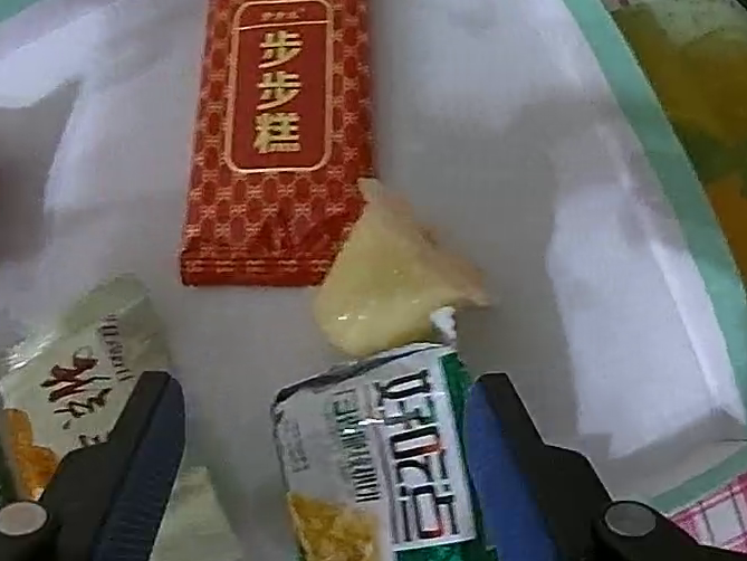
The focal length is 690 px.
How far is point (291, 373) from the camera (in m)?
0.199
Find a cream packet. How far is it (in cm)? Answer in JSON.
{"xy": [83, 370], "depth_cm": 18.9}
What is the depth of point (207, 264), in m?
0.205
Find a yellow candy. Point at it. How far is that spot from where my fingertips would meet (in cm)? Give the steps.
Where the fingertips would meet: pixel (322, 393), depth ≈ 12.9 cm
Yellow candy: pixel (395, 275), depth ≈ 16.6 cm
Ahead = object depth − fingertip depth = 16.6 − 12.9 = 3.7 cm
Right of the fingertips ≈ 1.8 cm
Down from the fingertips ≈ -1.9 cm
Distance = √(ahead² + right² + down²) = √(3.7² + 1.8² + (-1.9)²) = 4.5 cm
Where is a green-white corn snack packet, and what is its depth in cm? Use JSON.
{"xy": [384, 493], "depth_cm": 15.5}
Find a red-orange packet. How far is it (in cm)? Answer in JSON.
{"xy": [278, 124], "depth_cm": 21.1}
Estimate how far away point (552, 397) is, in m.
0.184
